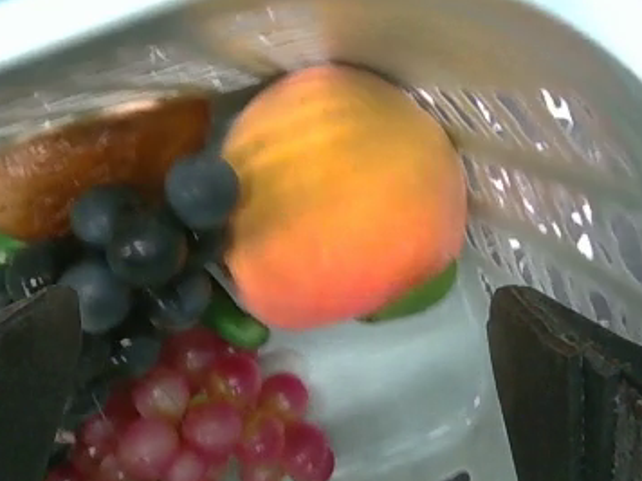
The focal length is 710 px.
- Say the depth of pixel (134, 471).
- In this image, the depth of pixel (134, 471) is roughly 21.8 cm.
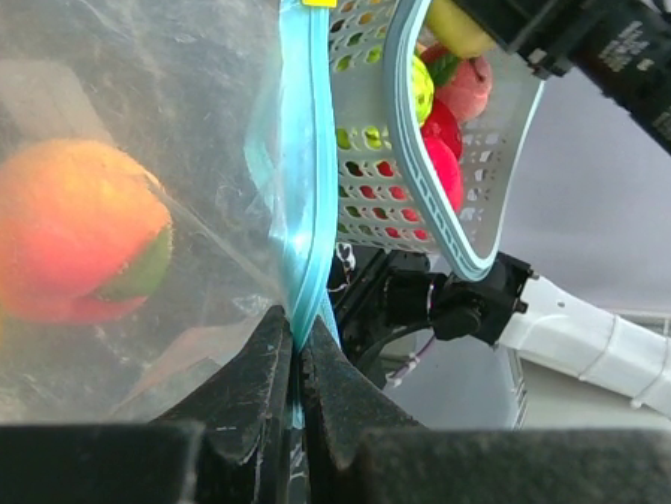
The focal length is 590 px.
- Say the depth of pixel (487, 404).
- In this image, the depth of pixel (487, 404) is roughly 97.4 cm.
